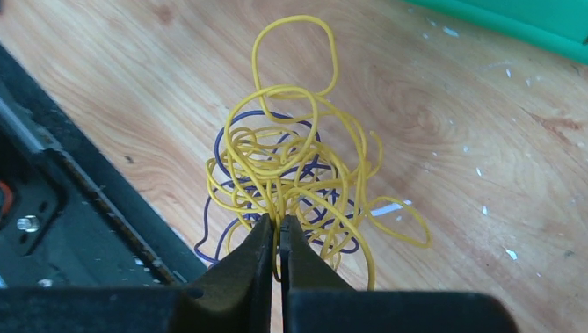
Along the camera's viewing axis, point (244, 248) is 4 inches out.
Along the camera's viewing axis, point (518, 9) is 7 inches out.
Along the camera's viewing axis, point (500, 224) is 8 inches out.
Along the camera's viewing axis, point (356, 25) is 9 inches out.
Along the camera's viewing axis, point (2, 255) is 13 inches out.
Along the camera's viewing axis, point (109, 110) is 12 inches out.
